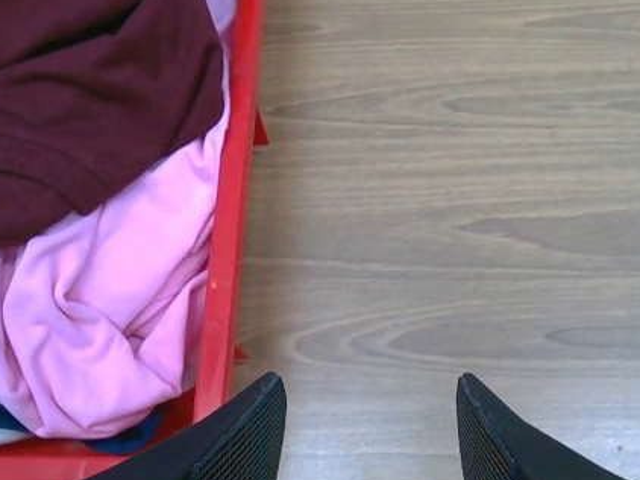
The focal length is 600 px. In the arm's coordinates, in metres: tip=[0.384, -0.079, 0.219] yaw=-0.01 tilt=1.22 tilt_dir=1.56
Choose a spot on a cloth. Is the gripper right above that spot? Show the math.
Cloth: pixel (73, 325)
Spot straight below the gripper: (379, 466)
Offset right in the picture ≈ -0.149 m
Offset up in the picture ≈ 0.059 m
Picture right, in the arm's axes = (cos(yaw), sin(yaw)) = (cos(-0.01), sin(-0.01)) = (1.000, -0.010)
Picture up, in the arm's axes = (-sin(yaw), cos(yaw)) = (0.010, 1.000)
Move = offset right × picture right + offset up × picture up = -0.149 × (1.000, -0.010) + 0.059 × (0.010, 1.000) = (-0.148, 0.060) m
New position = tip + move = (0.384, -0.079) + (-0.148, 0.060) = (0.236, -0.019) m
Length of the move = √((-0.148)² + 0.060²) = 0.160 m
Lined up (within 0.02 m)? 0.160 ≥ 0.02, so no
